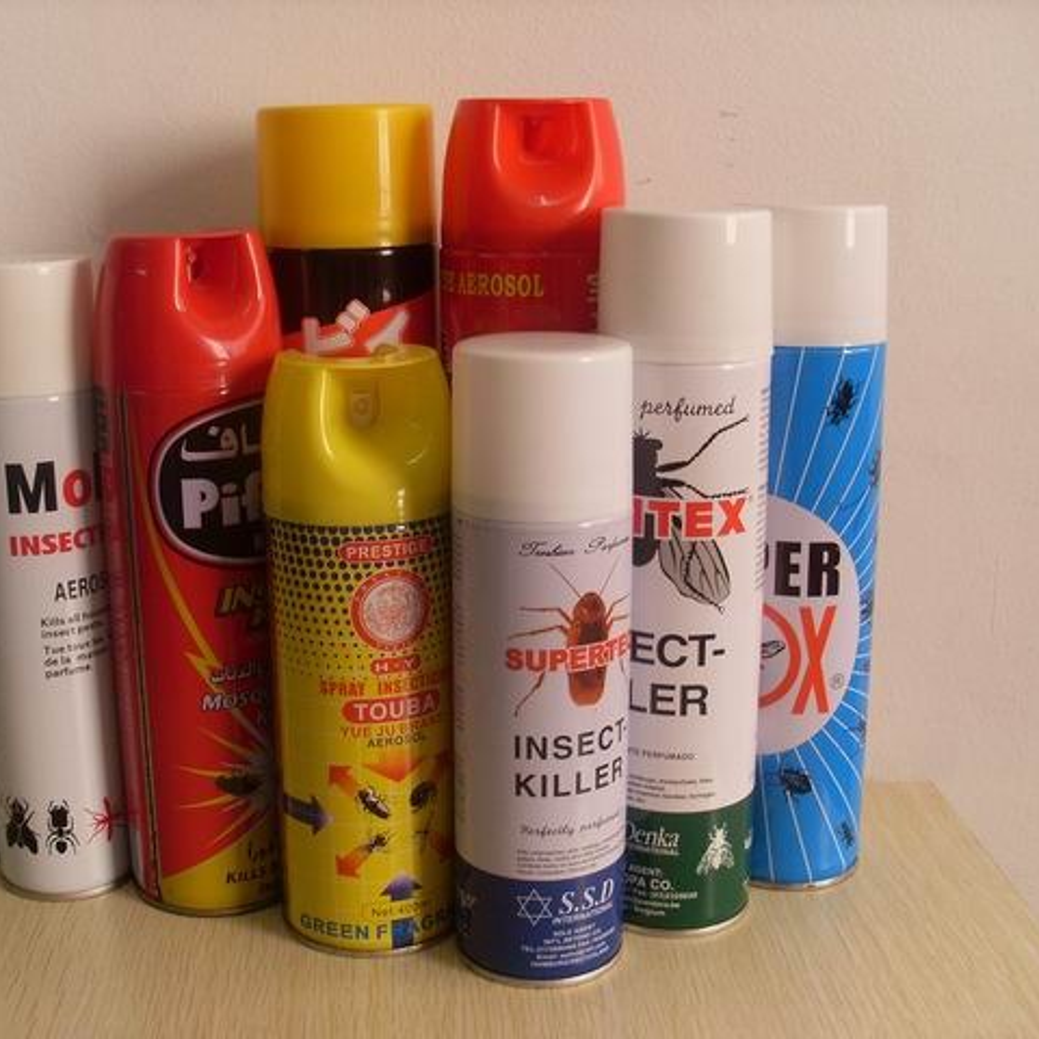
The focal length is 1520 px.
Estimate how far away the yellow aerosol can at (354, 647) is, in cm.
59.5
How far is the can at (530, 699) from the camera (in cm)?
56.8
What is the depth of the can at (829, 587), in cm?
63.1
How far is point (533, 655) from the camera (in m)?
0.536
